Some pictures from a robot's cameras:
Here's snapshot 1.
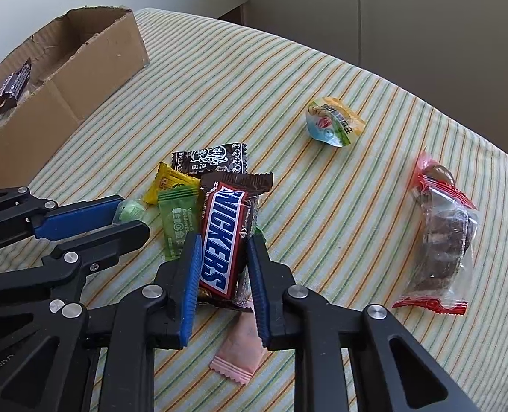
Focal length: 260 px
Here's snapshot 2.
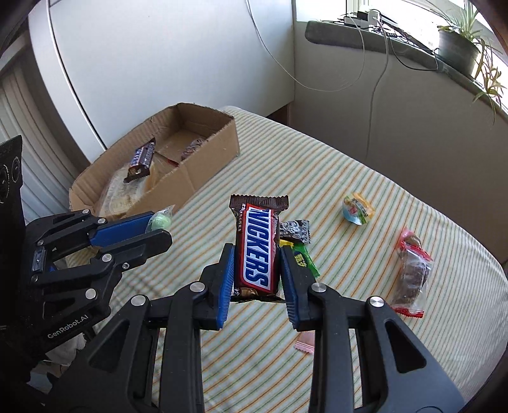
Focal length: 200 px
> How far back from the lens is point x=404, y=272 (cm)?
14.6 centimeters
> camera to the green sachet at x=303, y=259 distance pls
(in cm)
18.6 centimeters
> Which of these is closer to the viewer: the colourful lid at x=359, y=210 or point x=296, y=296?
Point x=296, y=296
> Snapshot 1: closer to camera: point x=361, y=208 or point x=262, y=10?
Point x=361, y=208
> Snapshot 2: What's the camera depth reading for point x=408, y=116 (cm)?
37.9 centimeters
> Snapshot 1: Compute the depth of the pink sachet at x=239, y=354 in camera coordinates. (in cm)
11.8 centimeters
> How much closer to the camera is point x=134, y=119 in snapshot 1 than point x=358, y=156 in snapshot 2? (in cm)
40.6 centimeters
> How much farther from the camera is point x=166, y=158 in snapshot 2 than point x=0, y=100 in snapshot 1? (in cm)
16.5 centimeters
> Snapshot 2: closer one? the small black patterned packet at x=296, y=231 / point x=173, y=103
The small black patterned packet at x=296, y=231
